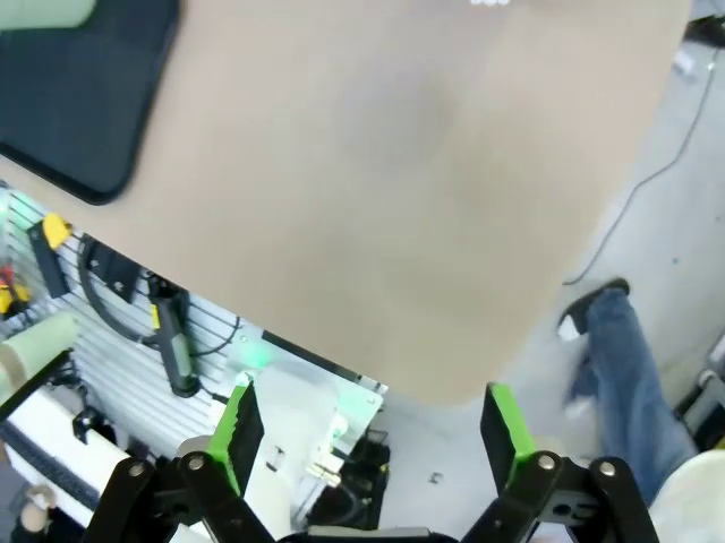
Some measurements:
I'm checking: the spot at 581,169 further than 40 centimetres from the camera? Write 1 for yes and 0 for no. 0
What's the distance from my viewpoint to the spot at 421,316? 37.7 centimetres
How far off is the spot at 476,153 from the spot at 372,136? 8.7 centimetres
